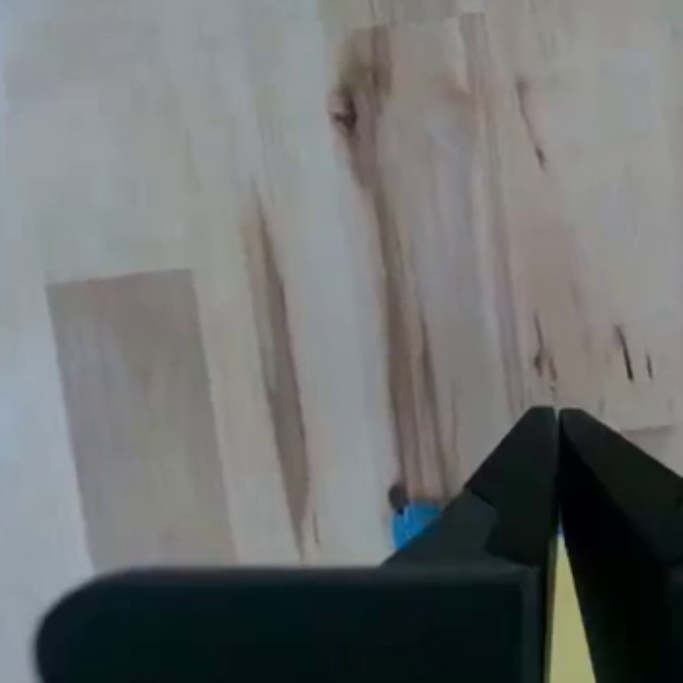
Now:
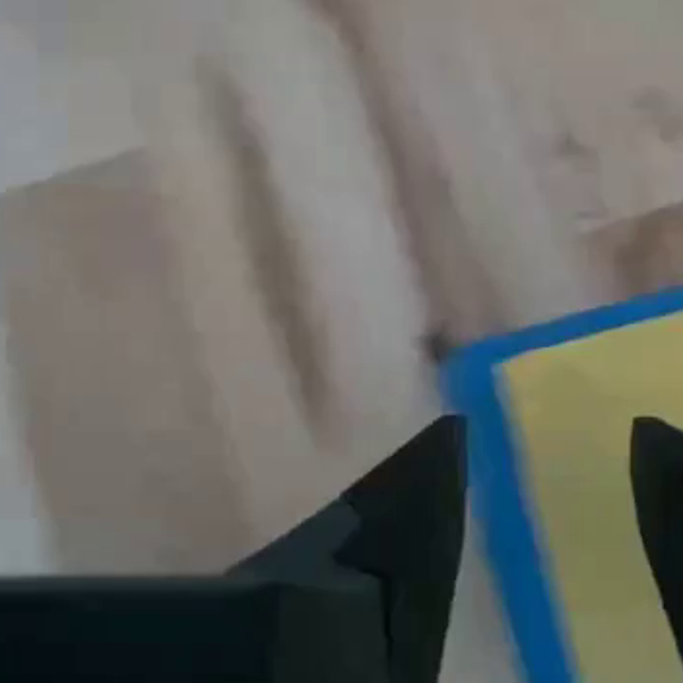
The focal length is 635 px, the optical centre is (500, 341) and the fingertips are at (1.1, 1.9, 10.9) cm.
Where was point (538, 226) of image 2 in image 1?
[499, 423]
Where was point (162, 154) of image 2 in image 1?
[205, 285]
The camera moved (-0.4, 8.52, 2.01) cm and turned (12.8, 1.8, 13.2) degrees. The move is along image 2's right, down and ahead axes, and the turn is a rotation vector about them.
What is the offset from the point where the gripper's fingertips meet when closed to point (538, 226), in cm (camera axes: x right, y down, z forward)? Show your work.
In image 1: (499, 423)
Lens distortion: small
Without the rotation = (499, 423) rotated by (-12.8, -1.8, -13.2) degrees = (515, 573)
Shift in y = 573 − 226 = 347 px
Pixels from centre = 573 − 341 = 232 px
Depth = (focal length × move down − pixels from centre × move ahead) ÷ shift = (635 × 8.52 − 232 × 2.01) ÷ 347 = (5410.2 − 466.32) ÷ 347 = 4943.88 ÷ 347 = 14.2 cm
Right of the camera = (x − centre x) × depth ÷ focal length = (538 − 500) × 14.2 ÷ 635 = 0.8 cm
Down from the camera = (y − centre y) × depth ÷ focal length = (226 − 341) × 14.2 ÷ 635 = -2.6 cm
Offset = (right, down, depth) − fingertips = (0.8, -2.6, 14.2) − (1.1, 1.9, 10.9) = (-0.3, -4.5, 3.3) cm
Between the fingers? no
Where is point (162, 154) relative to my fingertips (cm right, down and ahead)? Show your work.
In image 1: (205, 285)
Lens distortion: small
Without the rotation = (205, 285) rotated by (-12.8, -1.8, -13.2) degrees = (186, 500)
Shift in y = 500 − 154 = 346 px
Pixels from centre = 500 − 341 = 159 px
Depth = (focal length × move down − pixels from centre × move ahead) ÷ shift = (635 × 8.52 − 159 × 2.01) ÷ 346 = (5410.2 − 319.59) ÷ 346 = 5090.61 ÷ 346 = 14.7 cm
Right of the camera = (x − centre x) × depth ÷ focal length = (162 − 500) × 14.7 ÷ 635 = -7.8 cm
Down from the camera = (y − centre y) × depth ÷ focal length = (154 − 341) × 14.7 ÷ 635 = -4.3 cm
Offset = (right, down, depth) − fingertips = (-7.8, -4.3, 14.7) − (1.1, 1.9, 10.9) = (-8.9, -6.2, 3.8) cm
Between the fingers? no
